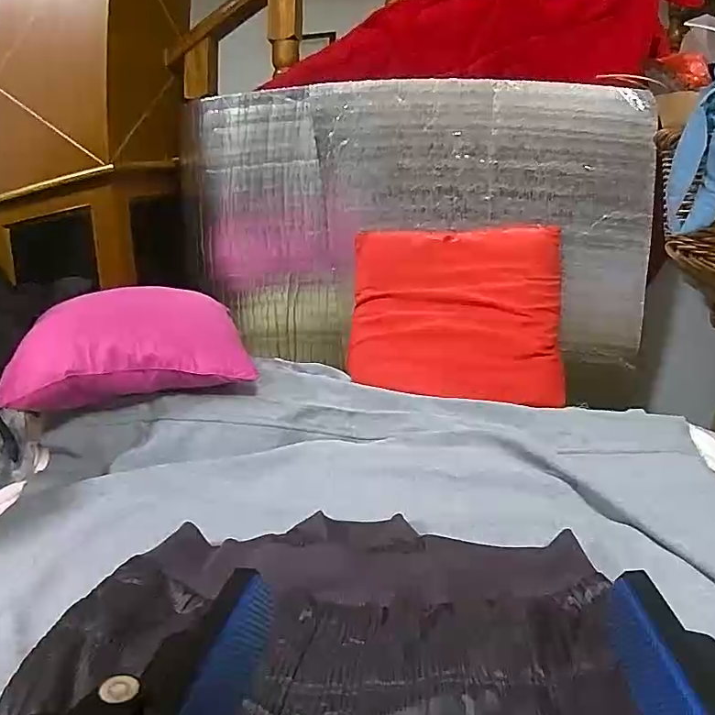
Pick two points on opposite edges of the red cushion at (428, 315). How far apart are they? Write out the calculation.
Actual size: about 39.4 cm
Edge pixels: (353, 315), (559, 315)
Apparent size = 559 - 353 = 206 px
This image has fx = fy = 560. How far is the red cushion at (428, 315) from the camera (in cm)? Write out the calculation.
Depth = focal length * actual size / apparent size = 560 * 39.4 / 206 = 107.1 cm
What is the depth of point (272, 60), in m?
1.025
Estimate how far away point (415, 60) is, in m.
0.953
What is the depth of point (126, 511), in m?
0.628
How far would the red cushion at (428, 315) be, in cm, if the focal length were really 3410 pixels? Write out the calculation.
Depth = focal length * actual size / apparent size = 3410 * 39.4 / 206 = 652.2 cm
